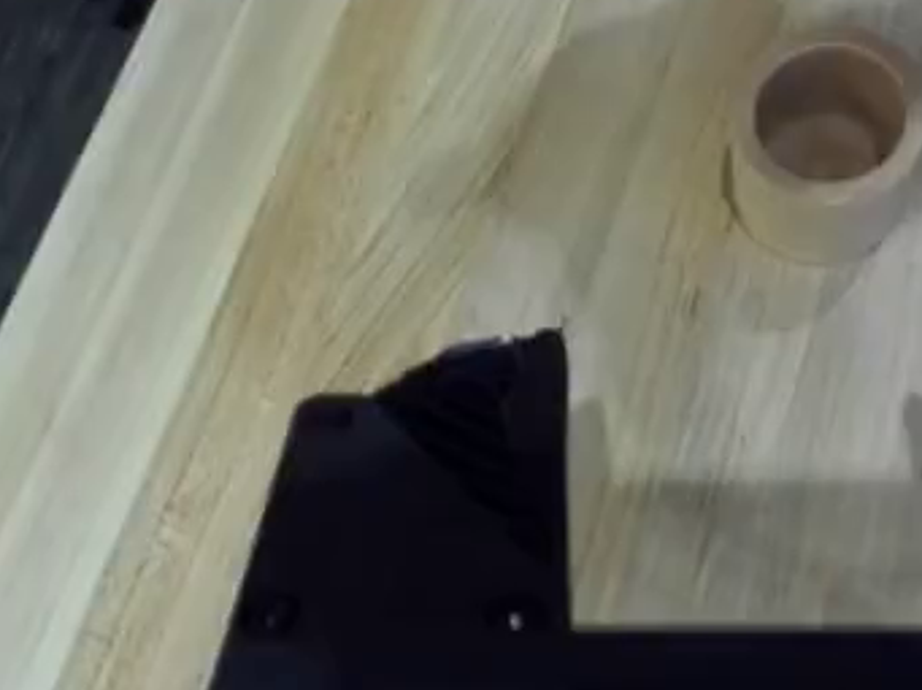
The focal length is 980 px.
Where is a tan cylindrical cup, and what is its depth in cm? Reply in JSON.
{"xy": [828, 133], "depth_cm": 33.3}
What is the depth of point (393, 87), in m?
0.39
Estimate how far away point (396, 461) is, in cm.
13.8
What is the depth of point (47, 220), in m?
1.45
